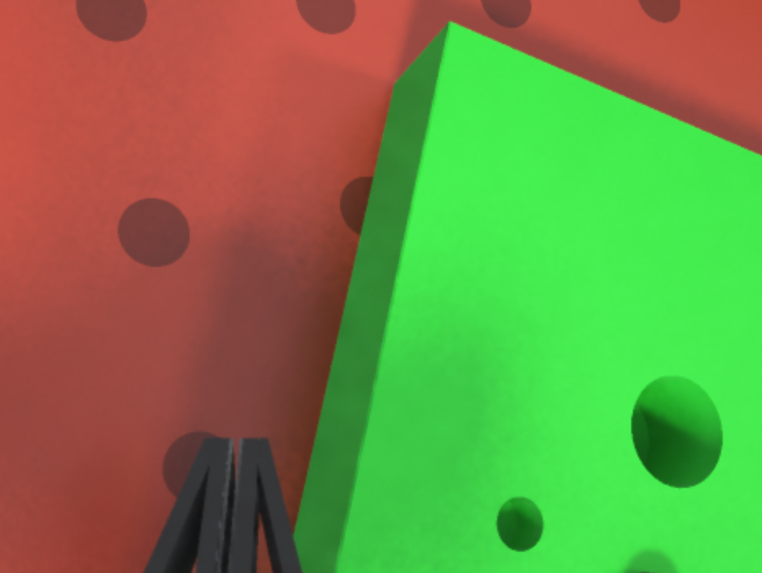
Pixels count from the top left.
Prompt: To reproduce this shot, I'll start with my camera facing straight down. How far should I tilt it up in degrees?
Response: 26 degrees

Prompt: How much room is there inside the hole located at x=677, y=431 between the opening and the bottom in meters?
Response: 0.03 m

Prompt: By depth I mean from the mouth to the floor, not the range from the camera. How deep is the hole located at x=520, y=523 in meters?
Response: 0.01 m

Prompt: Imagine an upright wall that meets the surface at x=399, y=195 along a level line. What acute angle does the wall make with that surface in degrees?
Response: 0 degrees

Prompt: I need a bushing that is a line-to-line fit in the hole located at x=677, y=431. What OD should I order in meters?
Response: 0.03 m

